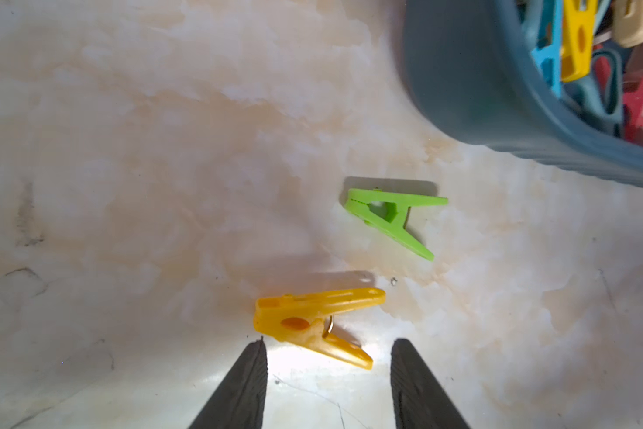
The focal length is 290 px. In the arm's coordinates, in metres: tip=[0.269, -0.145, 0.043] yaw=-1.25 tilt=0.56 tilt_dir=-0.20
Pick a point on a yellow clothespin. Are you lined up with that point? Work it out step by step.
Yellow clothespin: pixel (291, 316)
Going straight down, the gripper lands at: (308, 336)
Gap right in the image ≈ -0.007 m
Gap up in the image ≈ 0.008 m
Image right, in the arm's axes = (cos(yaw), sin(yaw)) = (cos(-1.25), sin(-1.25)) = (0.315, -0.949)
Image up, in the arm's axes = (-sin(yaw), cos(yaw)) = (0.949, 0.315)
Move = gap right * image right + gap up * image up = -0.007 * (0.315, -0.949) + 0.008 * (0.949, 0.315) = (0.005, 0.009) m
New position = tip + move = (0.269, -0.145) + (0.005, 0.009) = (0.274, -0.136) m
Distance to move = sqrt(0.005^2 + 0.009^2) = 0.010 m
Lined up (within 0.02 m)? 0.010 < 0.02, so yes
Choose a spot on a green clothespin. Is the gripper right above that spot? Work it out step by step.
Green clothespin: pixel (390, 223)
Going straight down, the gripper lands at: (308, 336)
Gap right in the image ≈ 0.036 m
Gap up in the image ≈ 0.040 m
Image right, in the arm's axes = (cos(yaw), sin(yaw)) = (cos(-1.25), sin(-1.25)) = (0.315, -0.949)
Image up, in the arm's axes = (-sin(yaw), cos(yaw)) = (0.949, 0.315)
Move = gap right * image right + gap up * image up = 0.036 * (0.315, -0.949) + 0.040 * (0.949, 0.315) = (0.049, -0.022) m
New position = tip + move = (0.269, -0.145) + (0.049, -0.022) = (0.318, -0.167) m
Distance to move = sqrt(0.049^2 + (-0.022)^2) = 0.054 m
Lined up (within 0.02 m)? 0.054 >= 0.02, so no
